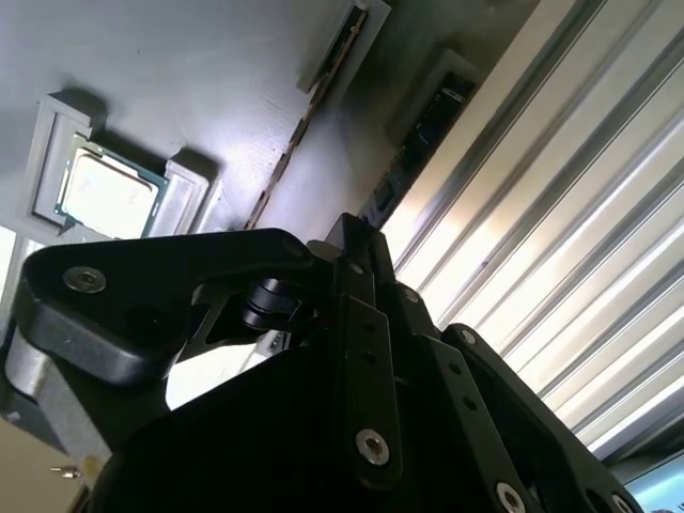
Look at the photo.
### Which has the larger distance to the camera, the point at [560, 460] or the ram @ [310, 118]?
The ram @ [310, 118] is further.

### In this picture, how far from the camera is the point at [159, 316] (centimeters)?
Approximately 7 centimeters.

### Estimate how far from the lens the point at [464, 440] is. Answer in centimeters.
The point at [464, 440] sits about 7 centimeters away.

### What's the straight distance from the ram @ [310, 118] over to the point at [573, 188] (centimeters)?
Just about 12 centimeters.

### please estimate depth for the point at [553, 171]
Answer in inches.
Maybe 7 inches.

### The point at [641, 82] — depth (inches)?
About 6 inches.

